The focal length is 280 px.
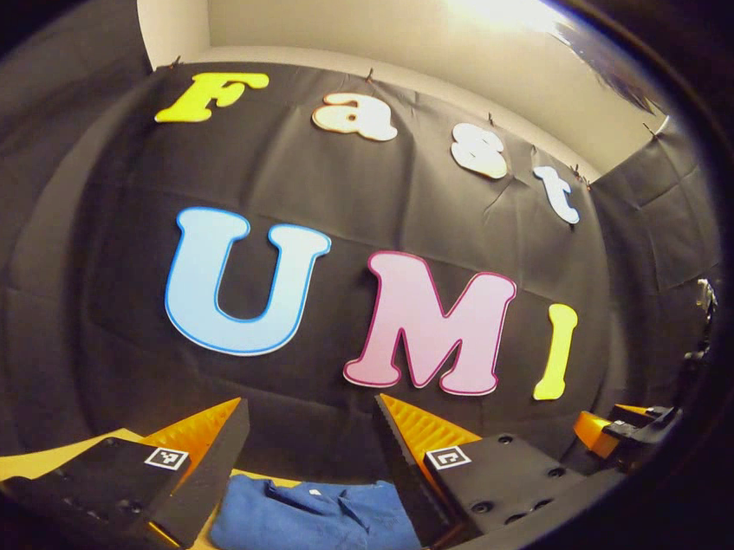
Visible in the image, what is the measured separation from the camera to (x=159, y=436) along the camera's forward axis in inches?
2.76

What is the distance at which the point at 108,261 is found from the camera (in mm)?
410

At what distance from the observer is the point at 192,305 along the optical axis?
17.24 inches

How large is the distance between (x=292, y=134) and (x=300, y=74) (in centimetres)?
35.9

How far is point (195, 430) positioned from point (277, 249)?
45.5 cm

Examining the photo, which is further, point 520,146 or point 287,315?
point 520,146

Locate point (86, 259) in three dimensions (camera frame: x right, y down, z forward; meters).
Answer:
(-0.640, -0.050, 0.392)

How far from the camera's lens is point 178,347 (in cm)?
41.8

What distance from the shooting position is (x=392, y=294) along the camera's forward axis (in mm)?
521

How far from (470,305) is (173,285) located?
59.6 cm

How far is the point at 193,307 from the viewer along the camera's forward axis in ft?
1.44

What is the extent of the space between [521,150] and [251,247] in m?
0.92

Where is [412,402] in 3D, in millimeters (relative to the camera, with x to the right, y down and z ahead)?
(100, 274, 479)

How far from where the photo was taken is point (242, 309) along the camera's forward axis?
18.32 inches

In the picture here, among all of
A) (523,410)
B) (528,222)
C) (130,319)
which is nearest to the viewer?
(130,319)

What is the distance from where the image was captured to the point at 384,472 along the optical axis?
0.44m

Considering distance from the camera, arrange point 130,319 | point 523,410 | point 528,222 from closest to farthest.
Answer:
point 130,319 < point 523,410 < point 528,222

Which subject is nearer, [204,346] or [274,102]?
[204,346]

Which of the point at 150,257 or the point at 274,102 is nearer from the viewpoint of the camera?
the point at 150,257

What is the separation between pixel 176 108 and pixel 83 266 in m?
0.59

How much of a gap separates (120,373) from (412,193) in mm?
788

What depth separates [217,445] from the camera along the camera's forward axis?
7.7 cm

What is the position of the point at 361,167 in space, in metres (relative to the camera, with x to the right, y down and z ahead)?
(-0.002, -0.280, 0.596)
